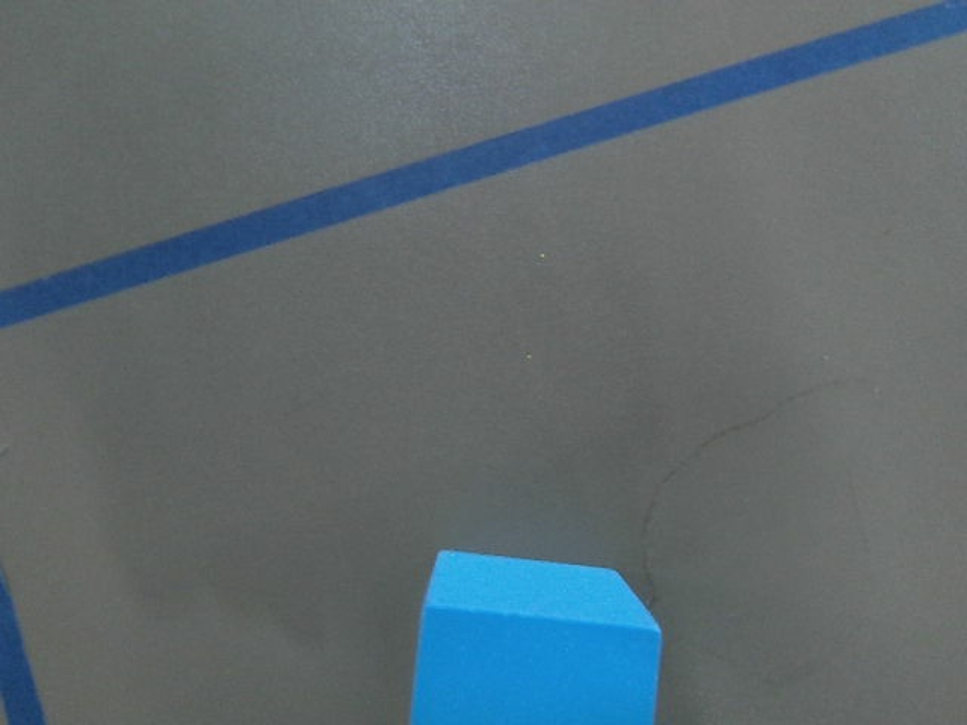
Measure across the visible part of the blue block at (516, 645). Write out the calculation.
Actual size ≈ 4.7 cm
Endpoints: (420, 636), (659, 659)
Apparent size = √((659 - 420)² + (659 - 636)²) = 240 px
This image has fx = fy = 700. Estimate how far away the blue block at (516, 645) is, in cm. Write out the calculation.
Distance from the camera = focal length × actual size / apparent size = 700 × 4.7 / 240 = 13.7 cm
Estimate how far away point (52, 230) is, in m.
0.20
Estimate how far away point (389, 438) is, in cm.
19.5
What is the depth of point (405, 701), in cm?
19.1
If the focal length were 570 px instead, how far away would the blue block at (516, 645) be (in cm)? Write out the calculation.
Distance from the camera = focal length × actual size / apparent size = 570 × 4.7 / 240 = 11.2 cm
